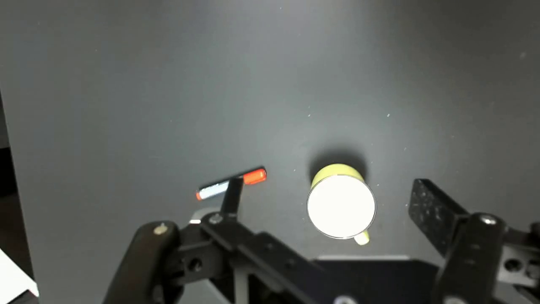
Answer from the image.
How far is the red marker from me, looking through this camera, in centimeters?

51.7 centimeters

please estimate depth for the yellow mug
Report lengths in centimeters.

42.9 centimeters

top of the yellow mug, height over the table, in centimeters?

9.1 centimeters

